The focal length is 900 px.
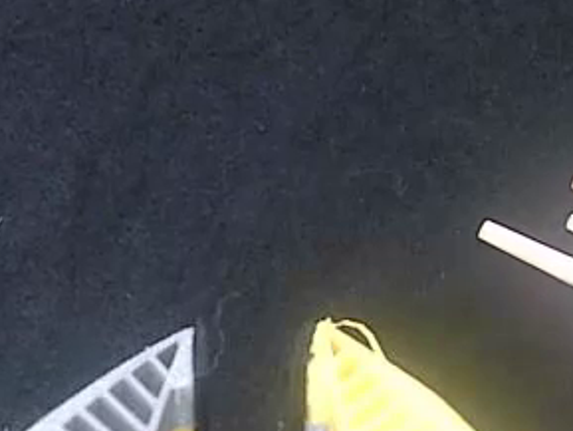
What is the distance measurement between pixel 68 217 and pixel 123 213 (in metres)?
0.012

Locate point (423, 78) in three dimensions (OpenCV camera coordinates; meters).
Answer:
(0.031, -0.031, 0.206)

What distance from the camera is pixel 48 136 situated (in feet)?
0.655

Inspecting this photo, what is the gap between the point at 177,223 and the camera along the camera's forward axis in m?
0.200

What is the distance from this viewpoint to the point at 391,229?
0.202 m

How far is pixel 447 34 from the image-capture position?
0.679ft

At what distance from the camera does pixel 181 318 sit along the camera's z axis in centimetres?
19.8

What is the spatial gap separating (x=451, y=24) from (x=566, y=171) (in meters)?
0.043

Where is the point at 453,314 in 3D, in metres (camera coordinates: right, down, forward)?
(0.037, 0.022, 0.201)

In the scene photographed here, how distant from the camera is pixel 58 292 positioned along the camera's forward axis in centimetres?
19.7

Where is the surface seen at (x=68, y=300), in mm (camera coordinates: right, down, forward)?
(-48, 19, 197)

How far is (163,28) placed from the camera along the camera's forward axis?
204mm

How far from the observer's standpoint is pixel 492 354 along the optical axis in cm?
20.0

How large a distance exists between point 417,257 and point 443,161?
0.074 ft

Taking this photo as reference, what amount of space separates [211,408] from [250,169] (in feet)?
0.174

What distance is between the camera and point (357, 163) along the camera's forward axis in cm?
20.3

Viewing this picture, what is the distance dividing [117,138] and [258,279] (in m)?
0.044

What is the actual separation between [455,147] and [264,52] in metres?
0.048
